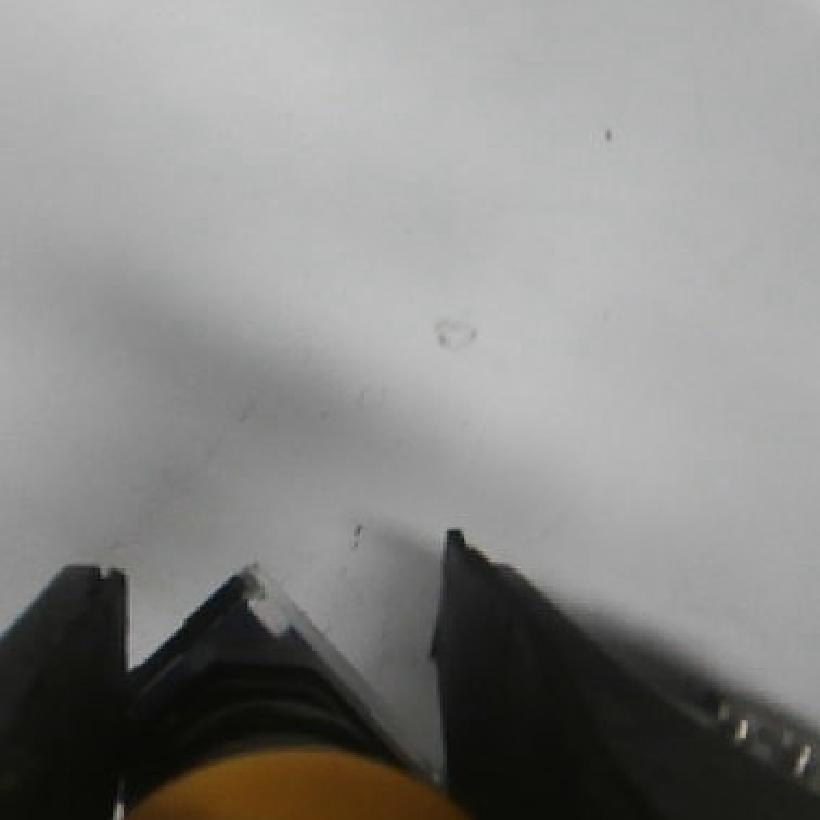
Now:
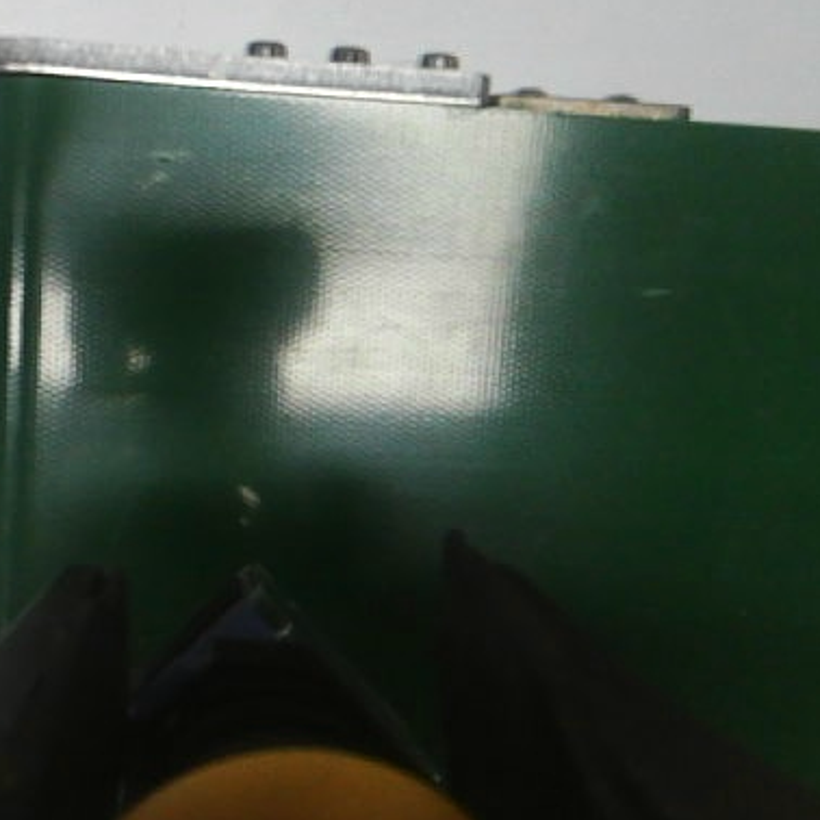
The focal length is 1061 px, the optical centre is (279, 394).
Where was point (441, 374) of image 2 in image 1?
out of view
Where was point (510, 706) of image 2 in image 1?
on the gripper
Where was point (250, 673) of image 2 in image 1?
moved
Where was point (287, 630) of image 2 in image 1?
moved
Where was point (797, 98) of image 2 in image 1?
out of view
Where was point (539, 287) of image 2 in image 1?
out of view
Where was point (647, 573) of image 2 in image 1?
out of view
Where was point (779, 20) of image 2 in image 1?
out of view
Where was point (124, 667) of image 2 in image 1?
on the gripper
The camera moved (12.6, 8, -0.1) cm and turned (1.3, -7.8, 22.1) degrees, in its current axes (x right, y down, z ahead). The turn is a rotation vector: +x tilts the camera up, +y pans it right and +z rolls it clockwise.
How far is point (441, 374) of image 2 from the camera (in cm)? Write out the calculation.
In image 1: out of view, so can't triangulate
Depth: about 17.2 cm
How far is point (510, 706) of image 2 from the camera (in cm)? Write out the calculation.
In image 1: it moves with the camera, so can't triangulate
Depth: about 10.6 cm
